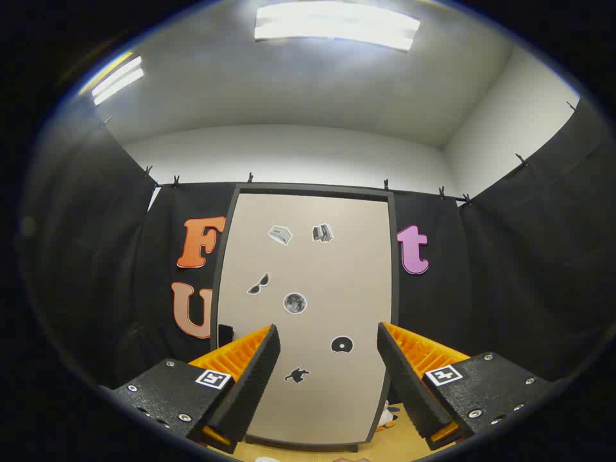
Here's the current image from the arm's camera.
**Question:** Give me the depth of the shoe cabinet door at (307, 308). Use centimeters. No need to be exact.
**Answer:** 39 cm

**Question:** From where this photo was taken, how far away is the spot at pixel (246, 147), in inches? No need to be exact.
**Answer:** 66 in

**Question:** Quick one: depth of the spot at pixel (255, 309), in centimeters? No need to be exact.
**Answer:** 39 cm

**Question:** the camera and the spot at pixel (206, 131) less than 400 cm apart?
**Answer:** yes

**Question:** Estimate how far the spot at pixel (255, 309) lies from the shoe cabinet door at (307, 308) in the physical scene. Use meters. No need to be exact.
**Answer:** 0.11 m

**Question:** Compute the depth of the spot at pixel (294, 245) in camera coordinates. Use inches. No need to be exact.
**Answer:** 18 in

